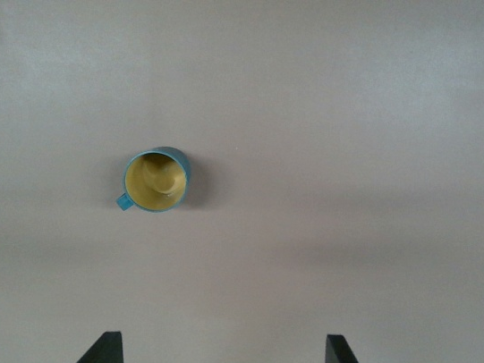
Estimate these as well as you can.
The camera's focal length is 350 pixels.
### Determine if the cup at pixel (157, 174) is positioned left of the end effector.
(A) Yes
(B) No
(A)

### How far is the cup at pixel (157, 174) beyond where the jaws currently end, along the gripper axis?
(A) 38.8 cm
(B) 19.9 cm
(A)

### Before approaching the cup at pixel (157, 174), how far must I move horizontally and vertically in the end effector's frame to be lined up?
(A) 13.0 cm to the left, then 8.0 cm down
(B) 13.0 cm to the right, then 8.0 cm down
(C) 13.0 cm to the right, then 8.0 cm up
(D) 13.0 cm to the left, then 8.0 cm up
(D)

